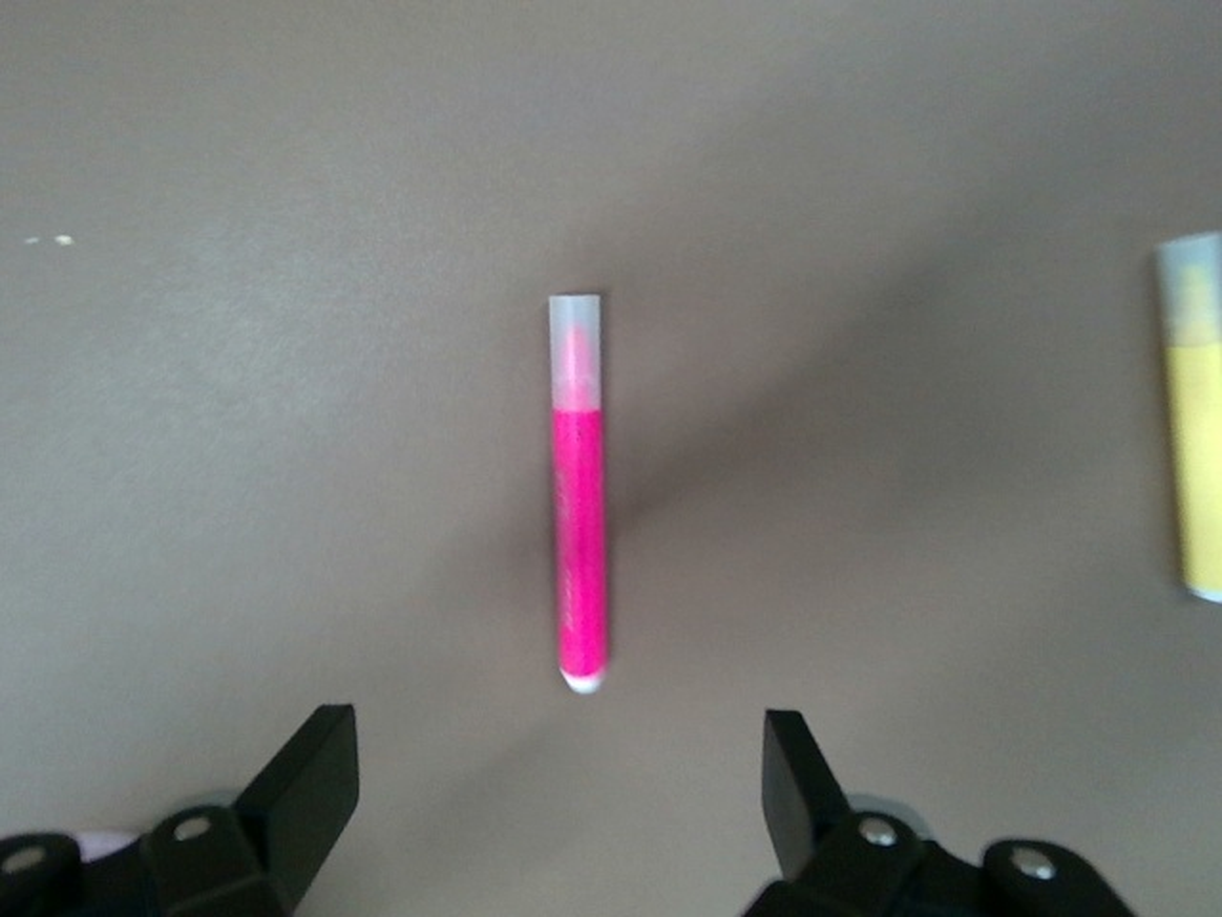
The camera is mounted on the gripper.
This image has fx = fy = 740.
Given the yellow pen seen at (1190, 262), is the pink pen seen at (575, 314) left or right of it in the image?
left

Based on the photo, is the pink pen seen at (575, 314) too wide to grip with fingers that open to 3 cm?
nope

